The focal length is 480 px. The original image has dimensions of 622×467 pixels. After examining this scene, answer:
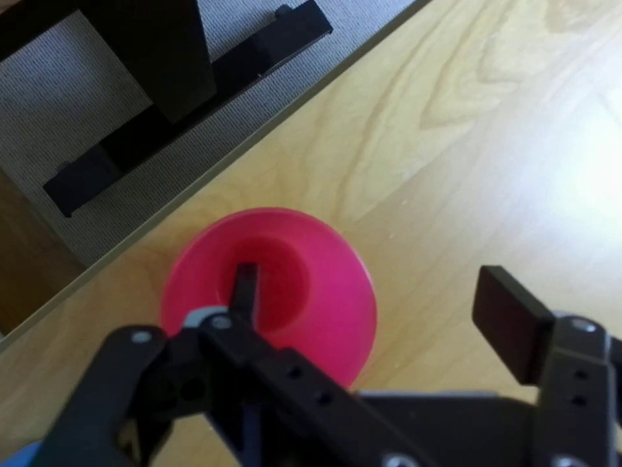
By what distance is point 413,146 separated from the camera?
0.261 metres

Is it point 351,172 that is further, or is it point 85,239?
point 85,239

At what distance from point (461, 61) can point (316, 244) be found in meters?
0.159

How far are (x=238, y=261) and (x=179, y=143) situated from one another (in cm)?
89.2

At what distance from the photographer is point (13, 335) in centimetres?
24.6

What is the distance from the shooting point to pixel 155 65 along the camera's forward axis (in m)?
0.547

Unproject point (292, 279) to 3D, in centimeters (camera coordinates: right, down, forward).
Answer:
(-0.6, 1.5, 16.0)

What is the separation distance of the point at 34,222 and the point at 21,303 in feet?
0.606

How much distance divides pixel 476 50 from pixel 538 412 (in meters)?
0.228

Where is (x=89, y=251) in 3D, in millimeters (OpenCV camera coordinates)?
(-473, 38, 985)

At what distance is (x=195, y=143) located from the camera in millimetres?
996

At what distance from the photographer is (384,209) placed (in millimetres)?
260

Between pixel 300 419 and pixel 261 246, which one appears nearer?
pixel 300 419

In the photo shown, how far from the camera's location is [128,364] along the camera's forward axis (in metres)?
0.099

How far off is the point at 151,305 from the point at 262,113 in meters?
0.819

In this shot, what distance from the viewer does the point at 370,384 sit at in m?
0.260

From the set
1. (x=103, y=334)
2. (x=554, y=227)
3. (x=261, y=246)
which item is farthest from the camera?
(x=554, y=227)

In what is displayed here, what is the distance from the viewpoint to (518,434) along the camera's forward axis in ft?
0.288

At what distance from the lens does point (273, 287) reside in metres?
0.161

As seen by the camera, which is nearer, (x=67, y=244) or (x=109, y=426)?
(x=109, y=426)

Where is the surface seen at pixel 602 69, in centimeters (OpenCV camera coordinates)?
(15.9, -9.0, 27.3)

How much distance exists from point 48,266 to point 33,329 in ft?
2.998

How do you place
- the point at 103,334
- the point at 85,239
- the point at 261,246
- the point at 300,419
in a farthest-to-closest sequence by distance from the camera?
the point at 85,239
the point at 103,334
the point at 261,246
the point at 300,419
